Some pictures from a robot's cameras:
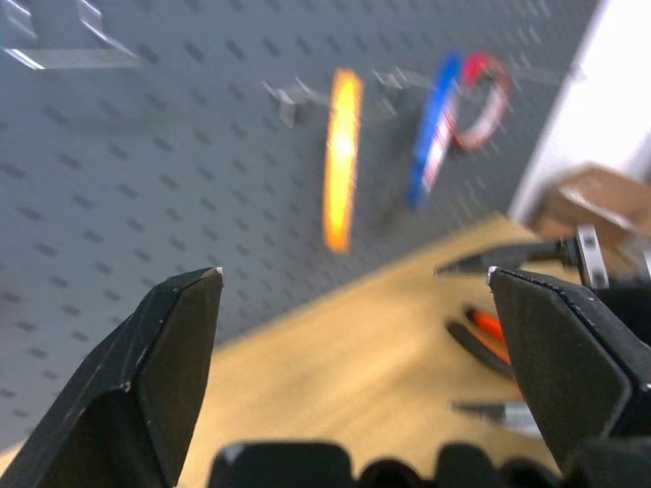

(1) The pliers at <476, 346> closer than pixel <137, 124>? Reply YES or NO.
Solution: NO
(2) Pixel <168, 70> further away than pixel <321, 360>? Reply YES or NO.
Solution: NO
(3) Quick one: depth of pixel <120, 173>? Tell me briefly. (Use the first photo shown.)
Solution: 23.5 centimetres.
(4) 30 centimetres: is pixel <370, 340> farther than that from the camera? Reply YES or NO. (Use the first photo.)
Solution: YES
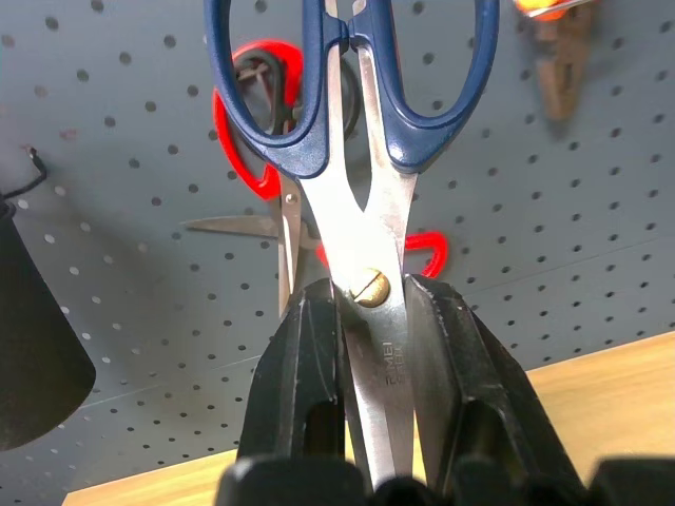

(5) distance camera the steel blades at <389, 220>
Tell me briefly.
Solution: 9.8 centimetres.
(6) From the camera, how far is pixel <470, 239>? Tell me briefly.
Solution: Depth: 26.9 centimetres.
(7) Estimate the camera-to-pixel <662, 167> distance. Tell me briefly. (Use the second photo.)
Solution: The camera is 25.0 centimetres from pixel <662, 167>.
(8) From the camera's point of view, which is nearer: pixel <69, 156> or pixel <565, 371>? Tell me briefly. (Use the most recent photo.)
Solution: pixel <69, 156>
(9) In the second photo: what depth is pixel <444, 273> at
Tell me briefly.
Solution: It's 28.1 centimetres away.
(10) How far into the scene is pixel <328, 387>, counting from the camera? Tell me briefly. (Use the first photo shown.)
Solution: It's about 34.1 centimetres away.
